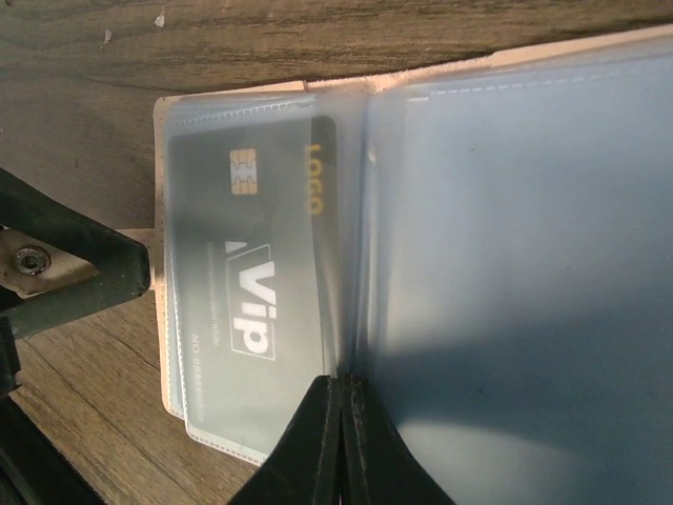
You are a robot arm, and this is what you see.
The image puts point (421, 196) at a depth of 8.2 cm.
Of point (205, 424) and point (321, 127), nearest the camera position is point (321, 127).
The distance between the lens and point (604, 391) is 6.9 cm.
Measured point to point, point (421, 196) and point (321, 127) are 2.6 cm apart.
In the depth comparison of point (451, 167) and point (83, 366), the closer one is point (451, 167).
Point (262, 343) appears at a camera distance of 10.5 cm.
